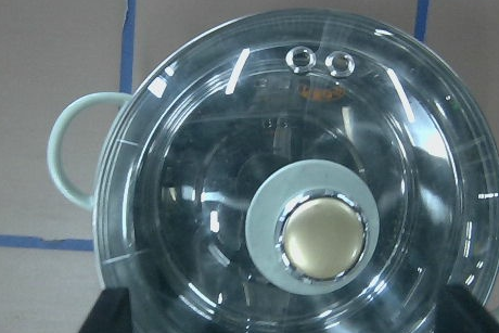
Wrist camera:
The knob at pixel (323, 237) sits 3.3 in from the gripper's fingertips.
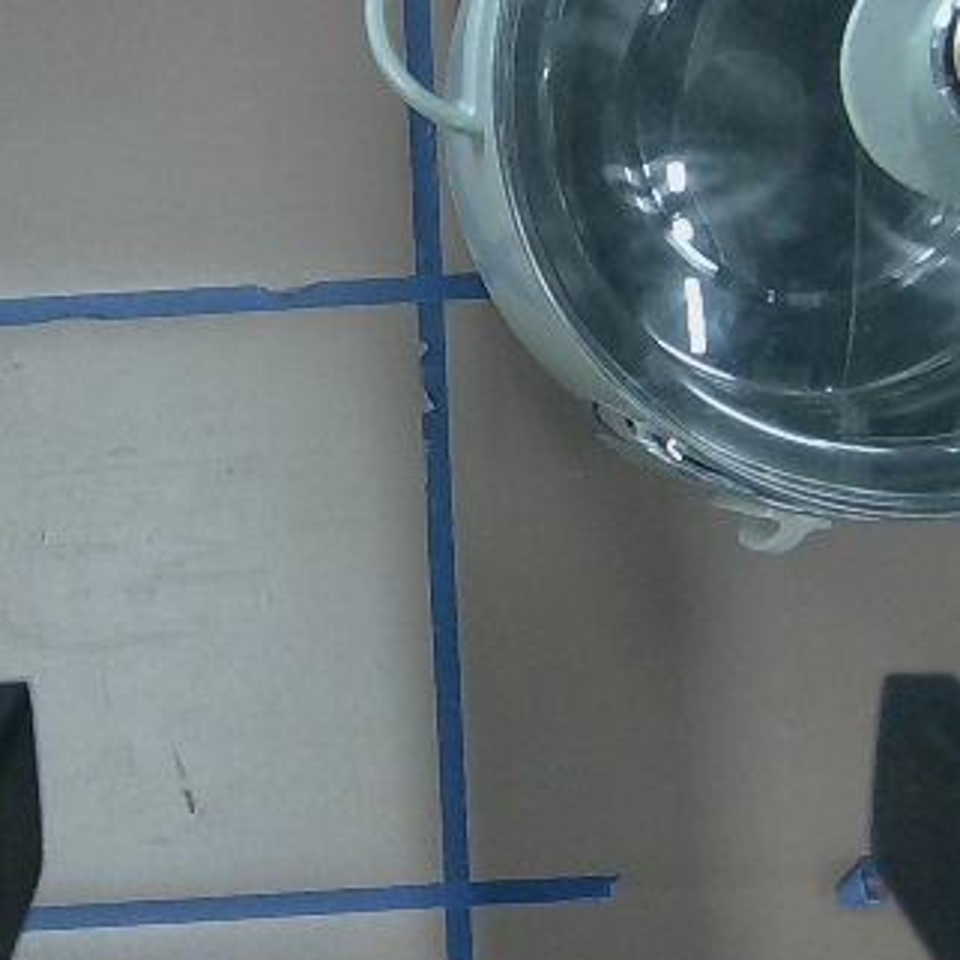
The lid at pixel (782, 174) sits 12.6 in from the gripper's fingertips.
